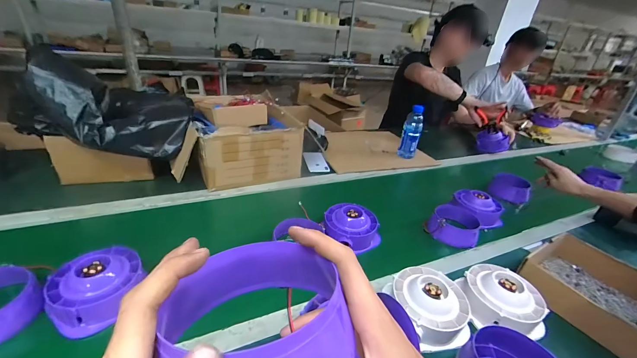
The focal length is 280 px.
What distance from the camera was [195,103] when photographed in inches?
38.16

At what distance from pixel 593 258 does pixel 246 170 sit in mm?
857

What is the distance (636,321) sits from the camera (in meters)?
0.530

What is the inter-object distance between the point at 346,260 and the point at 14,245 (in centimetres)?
97.9

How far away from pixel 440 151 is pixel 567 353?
1.348m

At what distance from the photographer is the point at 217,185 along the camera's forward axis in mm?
782

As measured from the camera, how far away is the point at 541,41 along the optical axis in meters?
1.905

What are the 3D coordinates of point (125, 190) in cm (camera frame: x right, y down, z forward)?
(-56.0, 3.5, 80.8)

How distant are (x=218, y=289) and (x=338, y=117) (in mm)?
2526

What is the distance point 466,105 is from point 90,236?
1442 millimetres

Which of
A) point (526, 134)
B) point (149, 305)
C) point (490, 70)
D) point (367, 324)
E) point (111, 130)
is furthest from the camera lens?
point (490, 70)

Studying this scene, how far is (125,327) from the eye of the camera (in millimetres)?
134

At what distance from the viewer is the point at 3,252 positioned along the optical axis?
2.351 ft

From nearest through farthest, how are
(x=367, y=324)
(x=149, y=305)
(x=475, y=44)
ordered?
1. (x=149, y=305)
2. (x=367, y=324)
3. (x=475, y=44)

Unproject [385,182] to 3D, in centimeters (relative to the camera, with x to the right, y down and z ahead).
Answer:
(35.2, 1.9, 145.8)

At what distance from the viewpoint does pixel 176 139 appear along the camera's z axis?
2.476ft

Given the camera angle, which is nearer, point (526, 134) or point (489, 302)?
point (489, 302)

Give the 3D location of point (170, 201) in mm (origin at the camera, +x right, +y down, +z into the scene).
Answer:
(-394, 59, 742)

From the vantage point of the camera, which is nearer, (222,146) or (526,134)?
(222,146)

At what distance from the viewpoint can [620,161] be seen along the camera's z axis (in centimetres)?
131.0

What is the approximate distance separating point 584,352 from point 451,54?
1307 millimetres

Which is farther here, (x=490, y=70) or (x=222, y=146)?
(x=490, y=70)

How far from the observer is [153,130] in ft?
2.325
